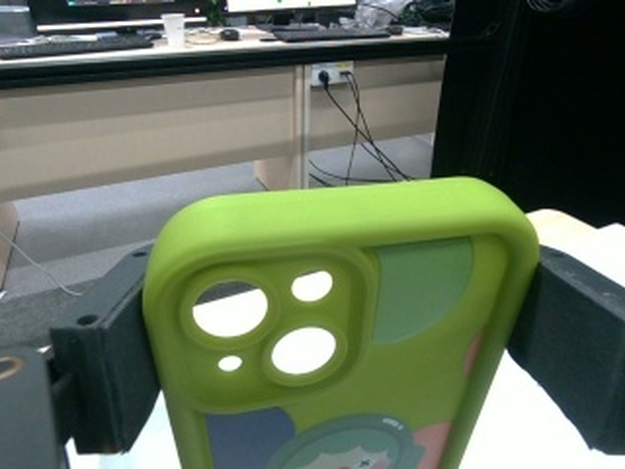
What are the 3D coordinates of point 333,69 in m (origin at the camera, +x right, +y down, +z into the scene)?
(0.076, -0.618, 1.589)

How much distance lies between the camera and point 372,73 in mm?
1711

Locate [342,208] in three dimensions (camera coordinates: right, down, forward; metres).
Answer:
(0.005, -0.005, 0.077)

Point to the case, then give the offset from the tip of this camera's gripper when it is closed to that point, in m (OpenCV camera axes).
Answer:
[336,323], offset (-0.003, 0.009, -0.032)

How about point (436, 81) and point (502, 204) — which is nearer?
point (502, 204)

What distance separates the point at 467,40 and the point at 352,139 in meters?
0.660

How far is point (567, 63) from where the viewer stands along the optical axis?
3.898 ft

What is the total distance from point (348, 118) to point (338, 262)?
64.73 inches

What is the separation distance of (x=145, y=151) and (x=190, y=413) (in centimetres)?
158.1

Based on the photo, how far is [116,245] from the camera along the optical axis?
1.776 metres

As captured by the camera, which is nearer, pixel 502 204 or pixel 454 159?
pixel 502 204

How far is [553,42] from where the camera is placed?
1.204m

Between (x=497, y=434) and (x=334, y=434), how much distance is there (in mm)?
279

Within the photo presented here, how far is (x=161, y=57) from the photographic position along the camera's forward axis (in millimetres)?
960

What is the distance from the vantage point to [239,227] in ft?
0.236

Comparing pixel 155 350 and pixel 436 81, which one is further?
pixel 436 81

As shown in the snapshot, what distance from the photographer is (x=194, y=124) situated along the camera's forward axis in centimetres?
154.6

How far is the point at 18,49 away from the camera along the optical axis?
4.247 feet
